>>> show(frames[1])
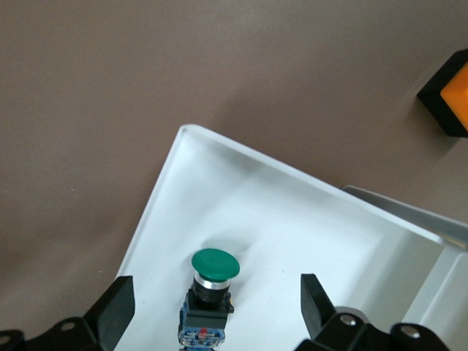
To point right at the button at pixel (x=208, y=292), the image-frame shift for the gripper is down.
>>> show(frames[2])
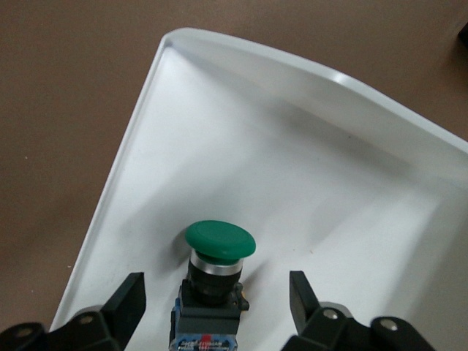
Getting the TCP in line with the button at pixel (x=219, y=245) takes 3 mm right and 27 mm up.
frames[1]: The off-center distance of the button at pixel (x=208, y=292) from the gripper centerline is 10 mm left.
